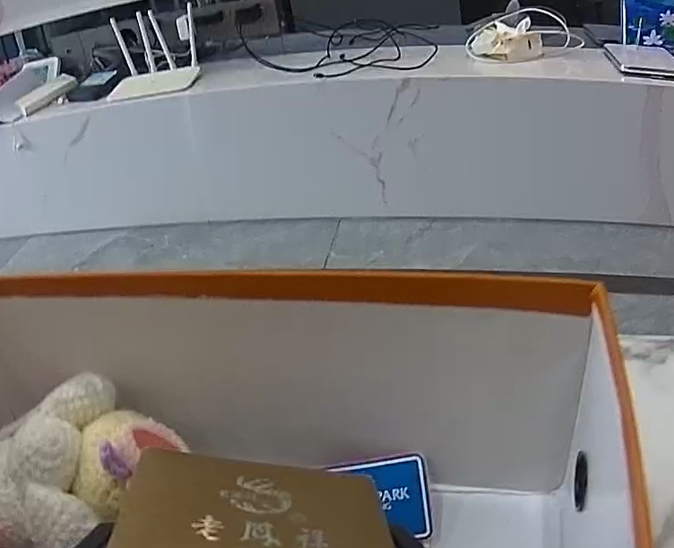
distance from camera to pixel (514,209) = 4.4 ft.
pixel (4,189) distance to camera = 4.9 ft.
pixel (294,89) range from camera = 4.2 ft.
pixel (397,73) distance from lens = 4.2 ft.
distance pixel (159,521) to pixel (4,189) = 5.3 ft.
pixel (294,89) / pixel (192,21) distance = 1.2 ft.
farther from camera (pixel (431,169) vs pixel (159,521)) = Pixel (431,169).
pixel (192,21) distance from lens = 4.7 ft.
